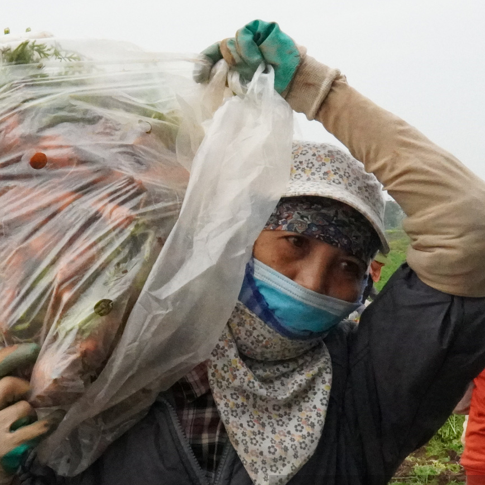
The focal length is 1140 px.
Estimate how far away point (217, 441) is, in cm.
133.8
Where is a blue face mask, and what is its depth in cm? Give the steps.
Pixel: (290, 303)
Edge pixels: (243, 283), (338, 322)
Size in pixels = sqrt((338 - 243)^2 + (322 - 283)^2) = 103 px
Actual size: about 12.2 cm
Depth = focal length * actual size / size in pixels = 1140 * 12.2 / 103 = 135.0 cm
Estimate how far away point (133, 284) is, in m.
1.239
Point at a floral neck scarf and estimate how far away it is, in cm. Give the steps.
Pixel: (269, 397)
Edge pixels: (240, 303), (284, 484)
Size in pixels = sqrt((284 - 240)^2 + (484 - 303)^2) = 186 px
Actual size: about 21.8 cm
Depth = focal length * actual size / size in pixels = 1140 * 21.8 / 186 = 133.6 cm
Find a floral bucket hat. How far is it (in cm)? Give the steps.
Pixel: (337, 182)
Edge pixels: (292, 149), (389, 246)
Size in pixels = sqrt((389 - 292)^2 + (246 - 149)^2) = 137 px
Actual size: about 16.5 cm
Depth = focal length * actual size / size in pixels = 1140 * 16.5 / 137 = 137.3 cm
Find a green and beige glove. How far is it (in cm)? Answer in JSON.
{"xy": [0, 419], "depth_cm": 121.7}
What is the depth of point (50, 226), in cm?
122.7
